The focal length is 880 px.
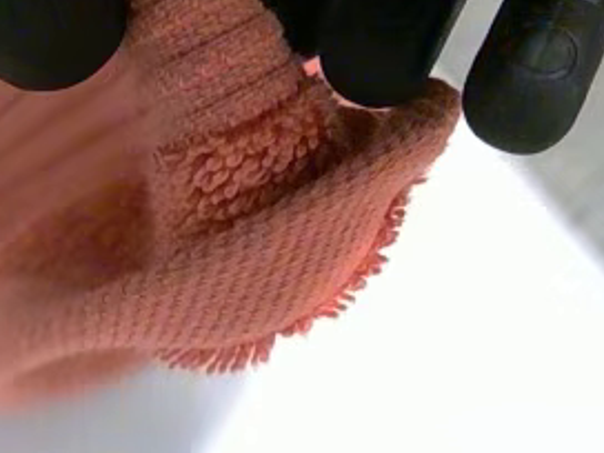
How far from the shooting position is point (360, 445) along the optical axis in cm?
27.3

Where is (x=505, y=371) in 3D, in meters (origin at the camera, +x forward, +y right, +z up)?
(0.381, 0.085, -0.060)

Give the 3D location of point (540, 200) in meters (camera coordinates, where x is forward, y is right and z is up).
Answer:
(0.581, 0.155, 0.018)

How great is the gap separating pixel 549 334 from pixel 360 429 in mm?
200

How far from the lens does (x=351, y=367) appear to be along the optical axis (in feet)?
0.962

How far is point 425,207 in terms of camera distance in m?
0.423

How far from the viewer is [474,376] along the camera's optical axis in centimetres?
35.6

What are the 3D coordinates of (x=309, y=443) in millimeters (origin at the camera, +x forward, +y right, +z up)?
(256, 2, -60)

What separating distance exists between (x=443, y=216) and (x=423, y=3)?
0.310 metres

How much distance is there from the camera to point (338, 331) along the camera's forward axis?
30.0 centimetres

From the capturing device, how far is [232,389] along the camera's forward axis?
244 mm

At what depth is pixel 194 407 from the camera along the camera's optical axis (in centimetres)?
23.0

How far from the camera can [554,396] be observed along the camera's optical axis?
40.6cm

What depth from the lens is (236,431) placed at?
236 mm
